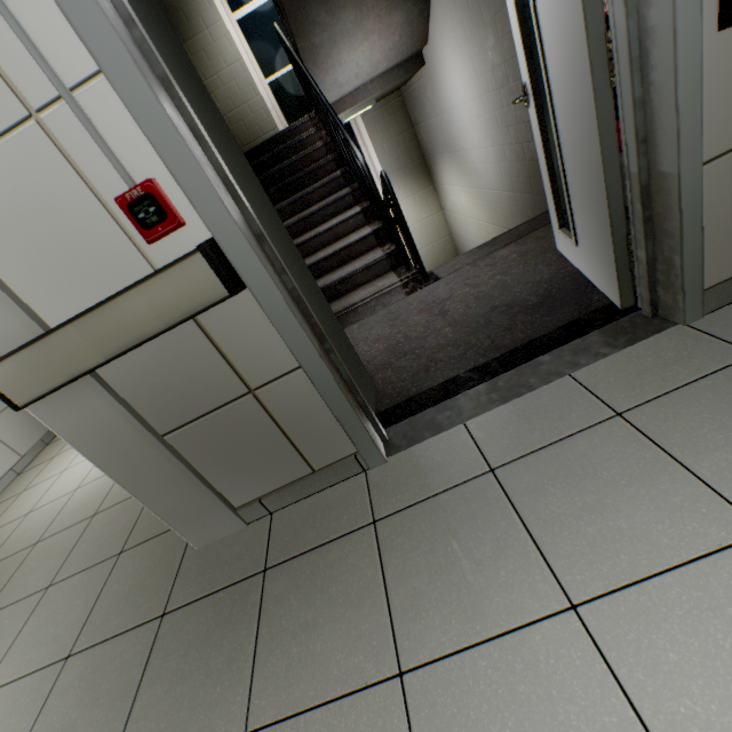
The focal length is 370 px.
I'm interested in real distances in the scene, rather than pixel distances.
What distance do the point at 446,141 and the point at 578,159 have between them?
430 cm

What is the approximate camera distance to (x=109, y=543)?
2170 mm

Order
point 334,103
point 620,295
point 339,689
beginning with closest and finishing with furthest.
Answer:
point 339,689 < point 620,295 < point 334,103

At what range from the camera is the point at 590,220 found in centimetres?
177

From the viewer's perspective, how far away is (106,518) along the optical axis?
2418mm

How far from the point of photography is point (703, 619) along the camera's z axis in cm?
83

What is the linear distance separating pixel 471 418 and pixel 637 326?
852mm

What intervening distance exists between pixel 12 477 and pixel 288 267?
4.55 m

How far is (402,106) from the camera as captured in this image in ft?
20.6

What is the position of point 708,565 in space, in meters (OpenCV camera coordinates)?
(0.85, 0.49, 0.90)

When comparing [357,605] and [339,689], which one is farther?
[357,605]

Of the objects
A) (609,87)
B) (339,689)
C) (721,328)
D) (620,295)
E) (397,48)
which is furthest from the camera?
(397,48)

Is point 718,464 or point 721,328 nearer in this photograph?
point 718,464

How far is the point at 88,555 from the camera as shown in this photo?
2.17 m

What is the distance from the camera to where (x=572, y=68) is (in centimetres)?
142

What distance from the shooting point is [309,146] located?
458cm

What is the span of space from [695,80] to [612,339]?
36.6 inches

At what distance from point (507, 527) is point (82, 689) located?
176cm

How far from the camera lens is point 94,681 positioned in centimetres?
145

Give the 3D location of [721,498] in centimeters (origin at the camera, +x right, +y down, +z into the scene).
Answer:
(97, 36, 100)

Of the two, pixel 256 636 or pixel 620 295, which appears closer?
pixel 256 636

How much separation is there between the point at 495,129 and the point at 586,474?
12.9 feet

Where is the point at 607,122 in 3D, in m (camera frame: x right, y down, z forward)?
(0.91, -0.91, 1.38)
